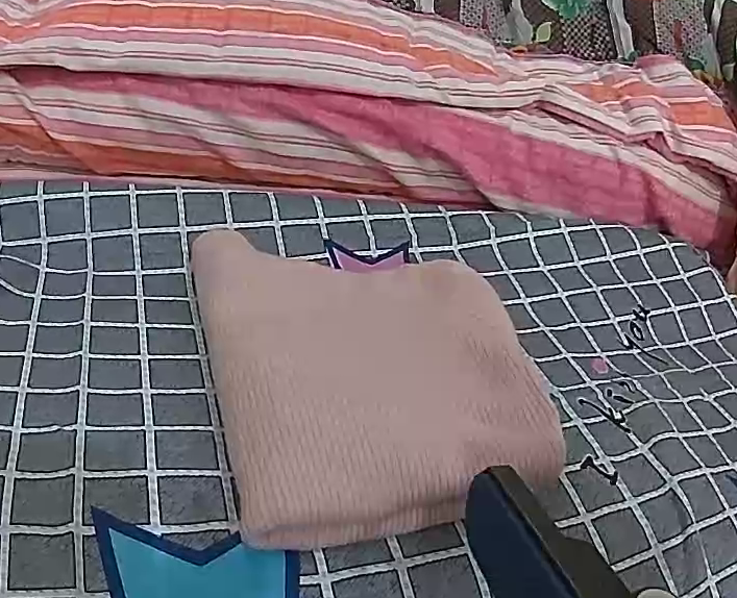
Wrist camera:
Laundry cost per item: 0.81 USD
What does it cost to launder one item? It costs 0.81 USD per item.
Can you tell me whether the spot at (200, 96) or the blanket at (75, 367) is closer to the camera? The blanket is the nearer one.
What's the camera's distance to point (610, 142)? It's roughly 67.5 centimeters from the lens.
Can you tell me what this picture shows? A folded pale pink ribbed garment lies on a grey checked sheet, with a pink and orange striped cloth behind it and a dark gripper tip at the lower right.
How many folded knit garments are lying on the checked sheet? Just one
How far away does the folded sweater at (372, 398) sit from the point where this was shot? The camera is 37.6 centimeters from the folded sweater at (372, 398).
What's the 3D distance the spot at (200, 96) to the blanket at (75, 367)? That's roughly 30.7 centimeters.
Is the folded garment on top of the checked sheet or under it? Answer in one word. On
